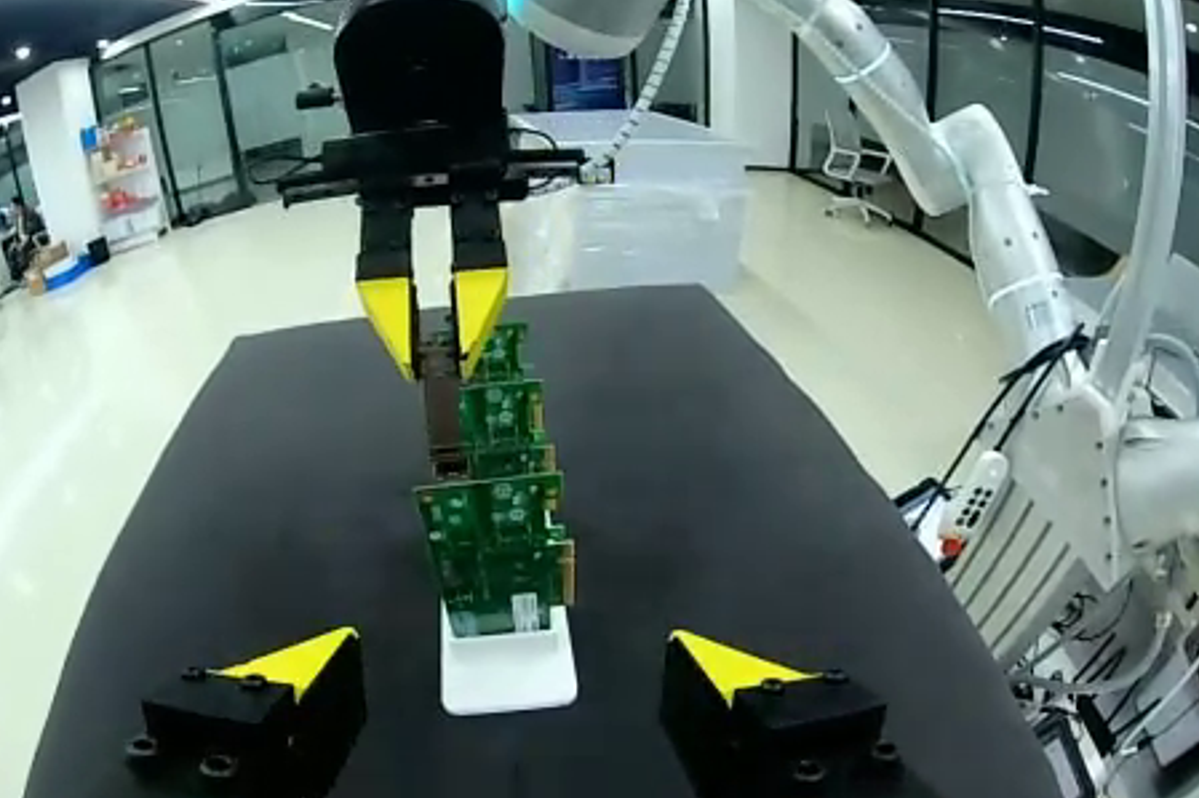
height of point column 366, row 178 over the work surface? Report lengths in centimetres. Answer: Roughly 27.1 cm.
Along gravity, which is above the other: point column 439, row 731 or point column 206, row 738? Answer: Point column 206, row 738.
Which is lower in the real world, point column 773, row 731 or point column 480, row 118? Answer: Point column 773, row 731.
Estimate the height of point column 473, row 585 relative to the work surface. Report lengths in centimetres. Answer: Roughly 8.4 cm.
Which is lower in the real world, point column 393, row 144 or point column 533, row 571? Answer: Point column 533, row 571.
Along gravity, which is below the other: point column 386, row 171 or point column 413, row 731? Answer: Point column 413, row 731.
